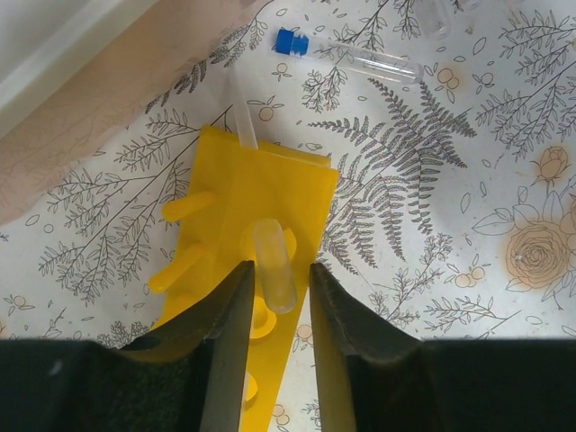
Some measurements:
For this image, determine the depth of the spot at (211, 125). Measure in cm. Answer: 23.3 centimeters.
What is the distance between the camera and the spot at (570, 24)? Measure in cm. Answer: 21.8 centimeters.
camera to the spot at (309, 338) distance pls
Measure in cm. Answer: 25.3 centimeters.
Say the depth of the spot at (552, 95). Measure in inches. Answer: 8.8 inches.
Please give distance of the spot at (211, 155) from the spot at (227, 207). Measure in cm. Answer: 7.9 centimeters.
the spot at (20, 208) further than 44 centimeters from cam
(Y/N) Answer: N.
